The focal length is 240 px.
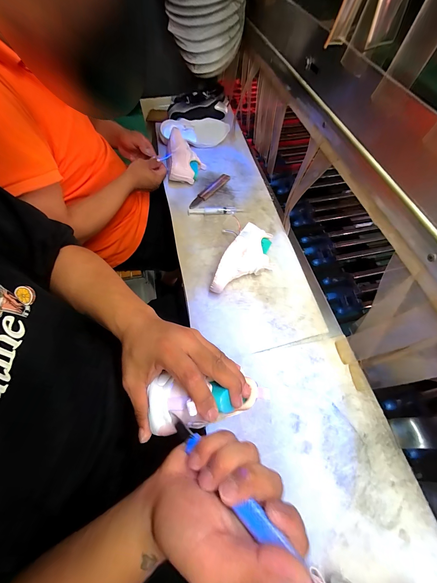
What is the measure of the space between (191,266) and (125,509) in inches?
16.62

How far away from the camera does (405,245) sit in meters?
0.326

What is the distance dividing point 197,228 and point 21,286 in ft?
1.341

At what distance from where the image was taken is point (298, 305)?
0.504 meters

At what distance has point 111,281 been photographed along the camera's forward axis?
0.354 metres

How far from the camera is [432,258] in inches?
11.42

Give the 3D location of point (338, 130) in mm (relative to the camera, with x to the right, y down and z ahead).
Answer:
(205, -274, 412)

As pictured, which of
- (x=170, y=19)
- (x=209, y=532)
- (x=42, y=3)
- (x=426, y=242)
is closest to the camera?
(x=209, y=532)

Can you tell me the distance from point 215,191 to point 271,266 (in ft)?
0.972

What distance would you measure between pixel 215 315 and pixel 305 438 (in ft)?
0.846

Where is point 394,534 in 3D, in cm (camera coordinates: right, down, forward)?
(24.0, 33.1, 32.8)

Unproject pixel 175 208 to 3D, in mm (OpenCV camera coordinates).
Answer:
(-114, -217, 632)

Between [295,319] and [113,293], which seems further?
[295,319]

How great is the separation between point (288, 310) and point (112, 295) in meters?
0.336

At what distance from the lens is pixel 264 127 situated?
0.735m

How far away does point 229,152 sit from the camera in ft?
2.481

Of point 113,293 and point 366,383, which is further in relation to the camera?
point 366,383

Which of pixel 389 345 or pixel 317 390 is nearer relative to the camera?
pixel 389 345

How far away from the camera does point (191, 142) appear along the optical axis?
765 mm

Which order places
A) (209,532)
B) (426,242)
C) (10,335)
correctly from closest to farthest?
(209,532)
(10,335)
(426,242)

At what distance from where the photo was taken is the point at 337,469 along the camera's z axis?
36.5 cm

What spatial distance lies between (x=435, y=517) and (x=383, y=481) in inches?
2.94

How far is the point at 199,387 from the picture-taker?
0.770 feet
